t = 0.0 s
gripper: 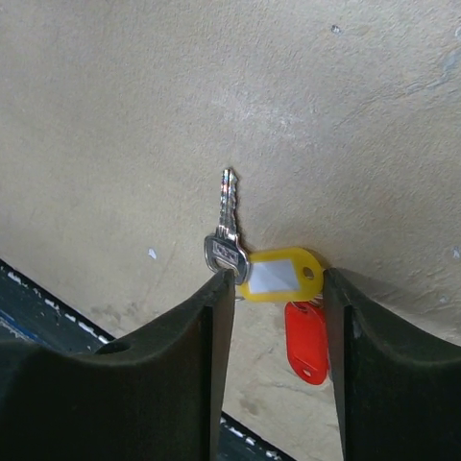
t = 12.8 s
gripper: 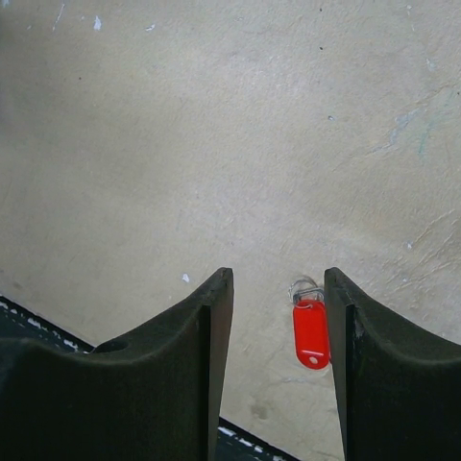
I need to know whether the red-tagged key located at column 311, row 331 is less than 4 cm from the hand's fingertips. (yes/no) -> No
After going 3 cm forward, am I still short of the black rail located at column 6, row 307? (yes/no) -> Yes
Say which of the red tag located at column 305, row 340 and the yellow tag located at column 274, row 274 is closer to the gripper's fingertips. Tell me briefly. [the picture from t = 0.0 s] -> The nearer one: the yellow tag.
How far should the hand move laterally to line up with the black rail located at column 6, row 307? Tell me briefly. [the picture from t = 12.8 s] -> Just about 23.3 cm left.
